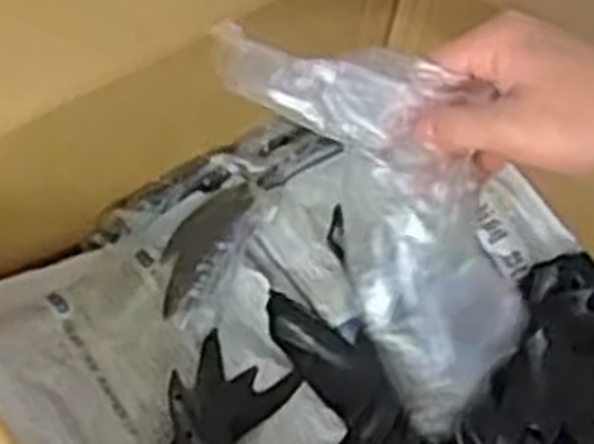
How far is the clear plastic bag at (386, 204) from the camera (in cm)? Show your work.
Opposite edges: (223, 23), (446, 435)
Real span ~ 21.5 cm
Span in pixels = sqrt((446 - 223)**2 + (435 - 23)**2) = 468 px
Focal length ~ 1100 px
Depth = focal length * real span / span in pixels = 1100 * 21.5 / 468 = 50.5 cm
